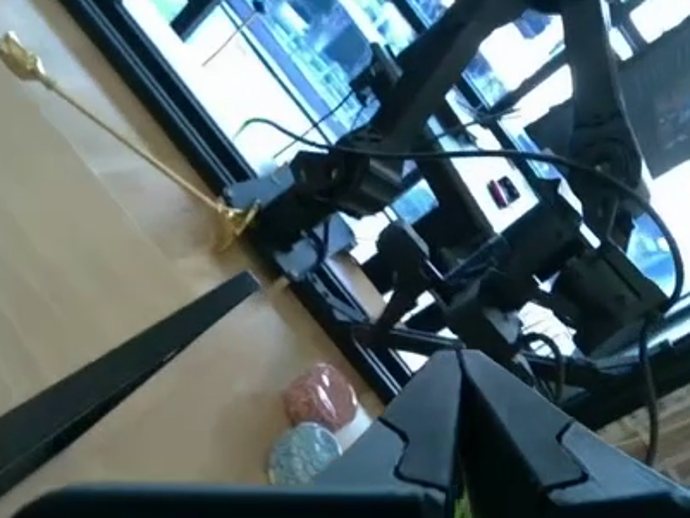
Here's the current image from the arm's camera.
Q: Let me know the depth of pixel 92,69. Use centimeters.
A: Pixel 92,69 lies at roughly 59.9 centimeters from the camera.
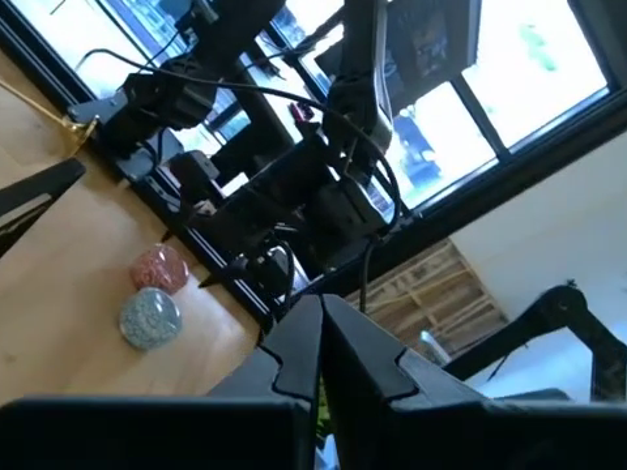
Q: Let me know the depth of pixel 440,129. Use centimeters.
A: Pixel 440,129 lies at roughly 343.9 centimeters from the camera.
